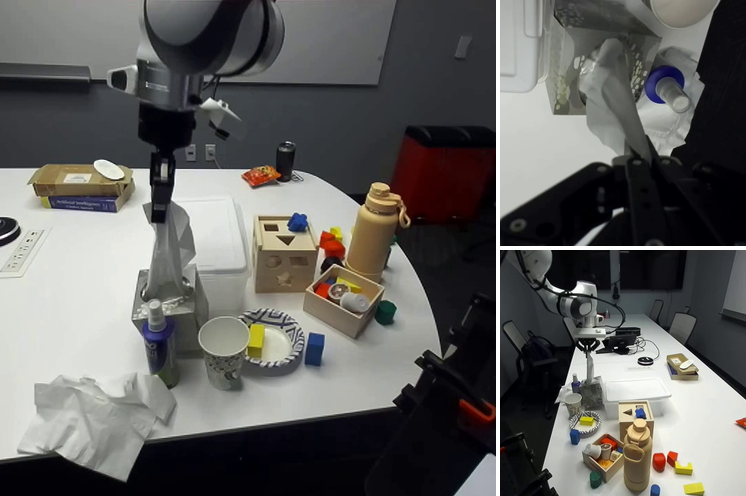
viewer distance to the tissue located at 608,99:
0.179 m
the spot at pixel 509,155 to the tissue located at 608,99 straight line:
0.390 m
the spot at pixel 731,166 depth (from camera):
1.733 m
